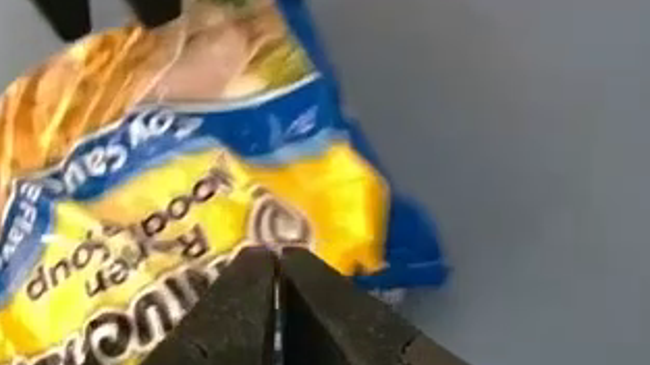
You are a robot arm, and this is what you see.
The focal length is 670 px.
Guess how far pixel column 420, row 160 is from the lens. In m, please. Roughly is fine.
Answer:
0.17 metres.
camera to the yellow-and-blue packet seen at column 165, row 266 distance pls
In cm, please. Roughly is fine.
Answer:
14 centimetres.
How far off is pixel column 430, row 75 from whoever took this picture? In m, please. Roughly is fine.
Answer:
0.18 metres.
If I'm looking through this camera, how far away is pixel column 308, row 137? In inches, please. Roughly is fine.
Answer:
6 inches.
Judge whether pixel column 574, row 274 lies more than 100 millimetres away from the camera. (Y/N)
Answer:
Y.
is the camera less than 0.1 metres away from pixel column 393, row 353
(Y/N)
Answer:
Y.
